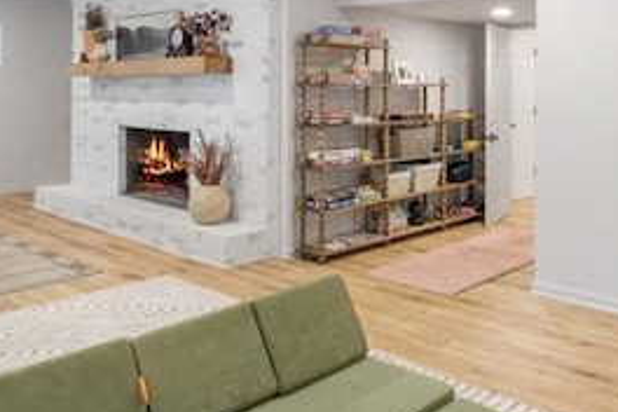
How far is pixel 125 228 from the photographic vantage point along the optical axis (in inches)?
241

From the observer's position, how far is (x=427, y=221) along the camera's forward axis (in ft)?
21.1

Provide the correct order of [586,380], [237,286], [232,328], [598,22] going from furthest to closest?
[237,286], [598,22], [586,380], [232,328]

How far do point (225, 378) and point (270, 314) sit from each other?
29cm

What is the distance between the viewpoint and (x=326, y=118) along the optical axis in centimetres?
523

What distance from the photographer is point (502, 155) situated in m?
6.68

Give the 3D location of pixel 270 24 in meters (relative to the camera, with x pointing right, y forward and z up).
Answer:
(-0.30, 5.12, 1.43)

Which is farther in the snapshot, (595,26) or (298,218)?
(298,218)

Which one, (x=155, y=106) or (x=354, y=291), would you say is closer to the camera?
(x=354, y=291)

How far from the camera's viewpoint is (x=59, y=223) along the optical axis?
6.62m

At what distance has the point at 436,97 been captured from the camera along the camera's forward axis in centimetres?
653

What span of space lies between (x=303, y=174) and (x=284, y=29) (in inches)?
46.1

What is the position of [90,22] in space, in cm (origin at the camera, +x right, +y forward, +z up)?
(-229, 691, 194)

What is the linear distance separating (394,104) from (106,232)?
2.87 meters

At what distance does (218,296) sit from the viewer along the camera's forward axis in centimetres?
450

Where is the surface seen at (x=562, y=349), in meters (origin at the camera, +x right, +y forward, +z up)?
(1.30, 3.62, -0.71)

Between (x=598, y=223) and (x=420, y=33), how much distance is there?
2714mm

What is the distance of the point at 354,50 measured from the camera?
5.56 metres

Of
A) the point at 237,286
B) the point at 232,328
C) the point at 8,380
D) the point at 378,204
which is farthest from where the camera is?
the point at 378,204

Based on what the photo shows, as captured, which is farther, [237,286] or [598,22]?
[237,286]

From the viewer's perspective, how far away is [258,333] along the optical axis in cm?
242

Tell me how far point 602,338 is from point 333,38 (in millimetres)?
2807

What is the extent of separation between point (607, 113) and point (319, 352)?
8.33 ft
